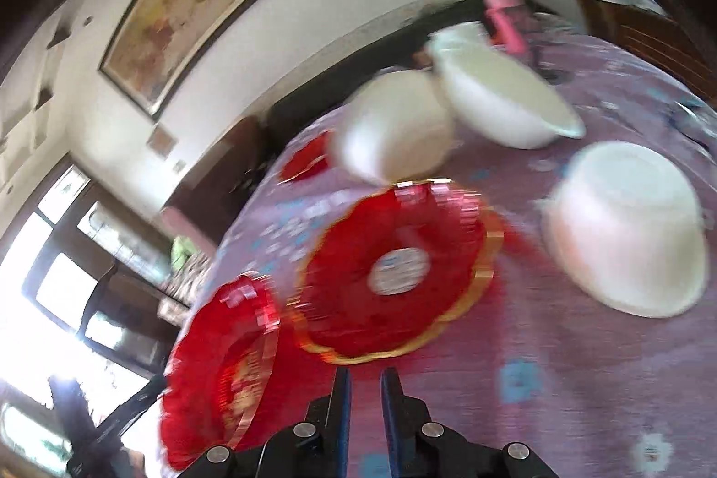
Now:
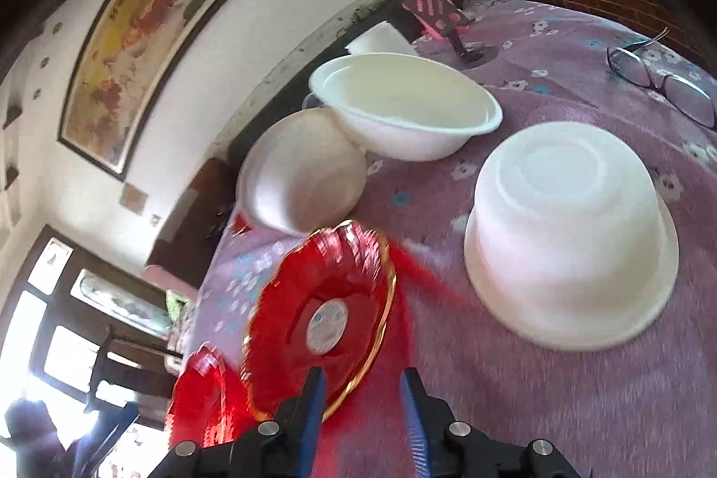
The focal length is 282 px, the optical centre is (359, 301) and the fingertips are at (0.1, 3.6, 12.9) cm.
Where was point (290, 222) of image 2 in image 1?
[378, 169]
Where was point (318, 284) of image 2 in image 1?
[395, 231]
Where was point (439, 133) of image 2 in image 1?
[539, 125]
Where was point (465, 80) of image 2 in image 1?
[554, 91]
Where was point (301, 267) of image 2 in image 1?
[378, 213]
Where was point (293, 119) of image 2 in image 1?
[400, 75]
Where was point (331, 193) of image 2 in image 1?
[424, 151]
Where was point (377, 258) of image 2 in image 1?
[474, 213]
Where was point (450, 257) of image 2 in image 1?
[532, 229]
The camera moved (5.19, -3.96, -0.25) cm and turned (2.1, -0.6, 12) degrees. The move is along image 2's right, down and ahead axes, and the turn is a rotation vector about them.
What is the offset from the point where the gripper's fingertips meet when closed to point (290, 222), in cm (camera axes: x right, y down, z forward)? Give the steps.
Match in image 1: (378, 169)
Lens distortion: small
With the camera's turn undone = (378, 169) rotated by (-2.1, 0.6, -12) degrees = (354, 180)
Shift in x = 354 - 290 = 64 px
Pixels from centre = 354 - 359 = -5 px
Depth = (focal length * move right - pixels from centre * move ahead) / shift = (282 * 5.19 - (-5) * (-0.25)) / 64 = (1463.58 - 1.25) / 64 = 1462.33 / 64 = 22.8 cm
Right of the camera: about -6.0 cm
Down from the camera: about -6.7 cm
From the fingertips = (right, down, depth) - fingertips = (-6.0, -6.7, 22.8) - (0.1, 3.6, 12.9) = (-6.1, -10.3, 9.9) cm
Would the fingertips close on that exact spot? no
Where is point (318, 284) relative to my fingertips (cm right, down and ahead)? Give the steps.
Match in image 1: (395, 231)
Lens distortion: small
With the camera's turn undone = (395, 231) rotated by (-2.1, 0.6, -12) degrees = (383, 236)
Shift in x = 383 - 318 = 65 px
Pixels from centre = 383 - 359 = 24 px
Depth = (focal length * move right - pixels from centre * move ahead) / shift = (282 * 5.19 - 24 * (-0.25)) / 65 = (1463.58 - (-6)) / 65 = 1469.58 / 65 = 22.6 cm
Right of the camera = (x - centre x) * depth / focal length = (318 - 359) * 22.6 / 282 = -3.3 cm
Down from the camera = (y - centre y) * depth / focal length = (284 - 301) * 22.6 / 282 = -1.4 cm
From the fingertips = (right, down, depth) - fingertips = (-3.3, -1.4, 22.6) - (0.1, 3.6, 12.9) = (-3.4, -5.0, 9.7) cm
Would the fingertips close on that exact spot? no
